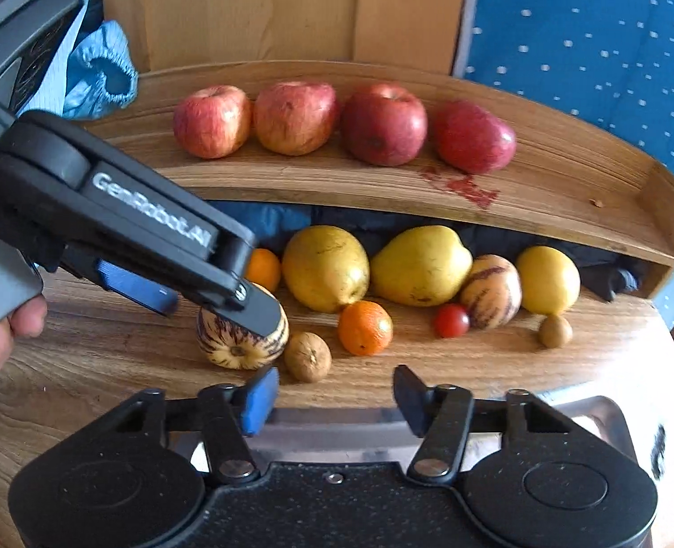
Is the surface at x=160, y=239 nearer to the point the photo was taken from than the surface at x=473, y=150? Yes
The surface at x=282, y=136 is how far from the camera? Around 22.2 cm
When you look at this picture and think about how far things are from the camera, which would you say is nearer, the surface at x=228, y=233 or the surface at x=310, y=130? The surface at x=228, y=233
Estimate how far from the lens the surface at x=573, y=279 is. Around 20.9 cm
Range to the surface at x=276, y=63? Around 24.1 cm
how far between the surface at x=473, y=150 and the surface at x=276, y=63 Around 17.7 cm
